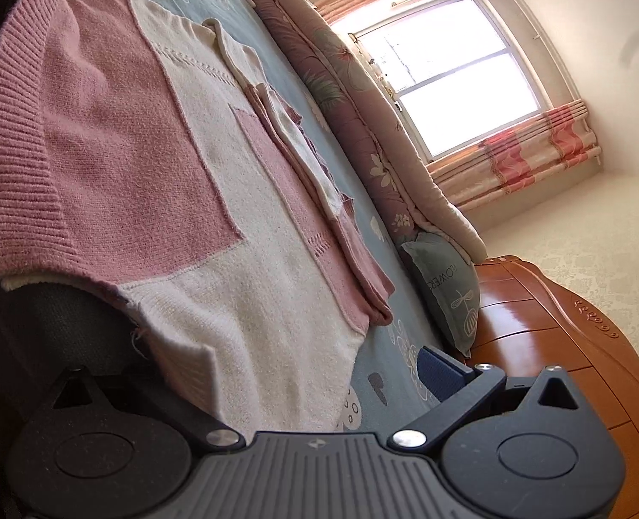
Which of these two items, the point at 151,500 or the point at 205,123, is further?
the point at 205,123

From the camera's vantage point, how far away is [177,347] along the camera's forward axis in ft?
0.31

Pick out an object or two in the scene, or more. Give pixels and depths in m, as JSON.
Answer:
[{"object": "grey-green pillow", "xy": [447, 287], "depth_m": 0.931}, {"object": "sweater", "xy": [251, 322], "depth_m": 0.181}, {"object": "rolled floral quilt", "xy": [362, 122], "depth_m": 1.008}, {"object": "glossy wooden headboard", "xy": [553, 330], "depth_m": 0.867}]

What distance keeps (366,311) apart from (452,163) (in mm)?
2293

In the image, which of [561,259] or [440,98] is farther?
[440,98]

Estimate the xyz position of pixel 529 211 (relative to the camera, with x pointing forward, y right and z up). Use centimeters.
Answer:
(229.9, 181.7, 43.3)

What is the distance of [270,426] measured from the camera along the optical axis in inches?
6.02

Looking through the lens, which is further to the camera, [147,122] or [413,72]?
[413,72]

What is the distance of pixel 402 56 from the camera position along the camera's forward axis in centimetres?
230.8

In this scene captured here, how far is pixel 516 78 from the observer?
6.914 feet

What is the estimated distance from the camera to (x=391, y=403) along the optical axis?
32.6 cm

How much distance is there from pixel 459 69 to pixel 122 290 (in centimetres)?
300.8

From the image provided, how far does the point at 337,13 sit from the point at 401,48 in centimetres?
64.0

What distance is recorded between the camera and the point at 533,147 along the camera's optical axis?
2111 mm

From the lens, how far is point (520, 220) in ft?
7.40

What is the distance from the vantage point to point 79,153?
0.11 meters

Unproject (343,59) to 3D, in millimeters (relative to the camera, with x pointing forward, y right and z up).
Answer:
(949, 85, 700)
